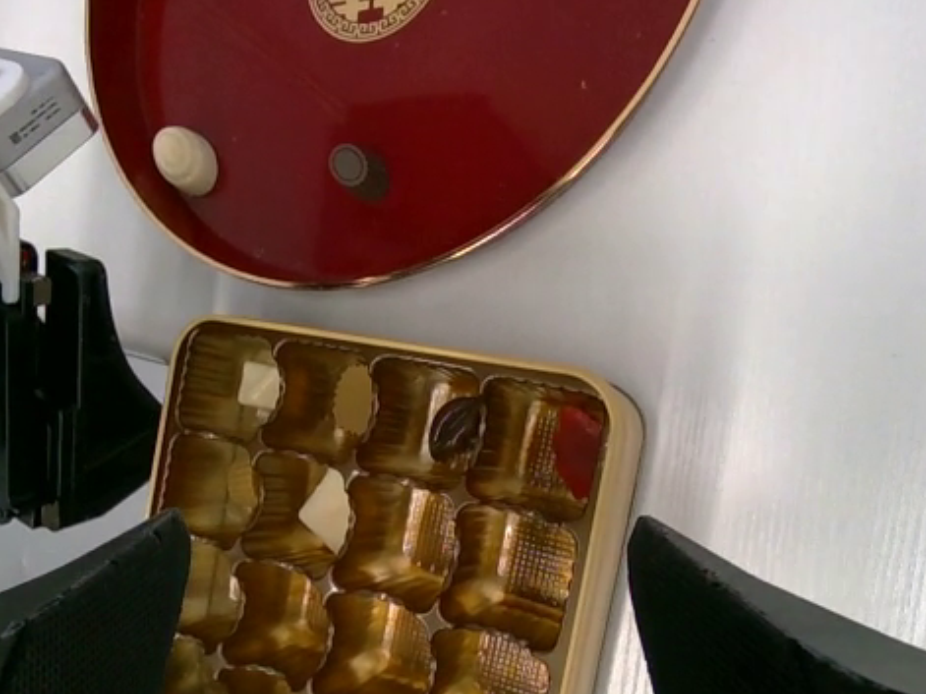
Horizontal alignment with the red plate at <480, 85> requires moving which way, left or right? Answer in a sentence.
Relative to the gripper, the red plate at <480, 85> is on the right.
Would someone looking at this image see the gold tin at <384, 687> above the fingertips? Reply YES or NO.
NO.
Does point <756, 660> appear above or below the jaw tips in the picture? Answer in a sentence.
In the picture, point <756, 660> is below the jaw tips.
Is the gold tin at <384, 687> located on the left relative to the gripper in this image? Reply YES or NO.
YES.
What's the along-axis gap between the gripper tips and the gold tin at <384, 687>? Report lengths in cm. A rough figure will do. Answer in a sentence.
Measured along the approach axis, the fingertips are short of the gold tin at <384, 687> by 3 cm.
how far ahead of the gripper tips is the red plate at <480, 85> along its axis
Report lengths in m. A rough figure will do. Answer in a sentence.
Projected onto the approach axis, the distance from the fingertips to the red plate at <480, 85> comes to 0.23 m.
